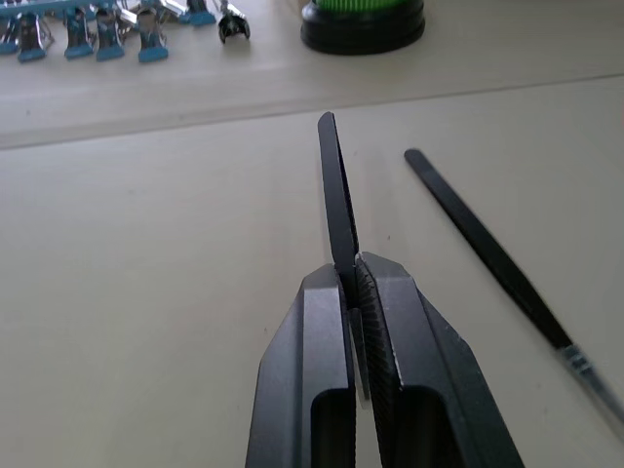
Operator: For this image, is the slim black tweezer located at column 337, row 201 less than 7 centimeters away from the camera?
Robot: No.
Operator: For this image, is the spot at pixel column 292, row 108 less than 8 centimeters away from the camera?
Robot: No.
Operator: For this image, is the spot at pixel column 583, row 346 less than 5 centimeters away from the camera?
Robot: No.
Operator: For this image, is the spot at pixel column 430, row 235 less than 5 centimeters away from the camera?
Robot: No.
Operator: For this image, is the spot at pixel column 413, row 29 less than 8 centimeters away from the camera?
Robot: No.
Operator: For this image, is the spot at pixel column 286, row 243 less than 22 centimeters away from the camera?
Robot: Yes.
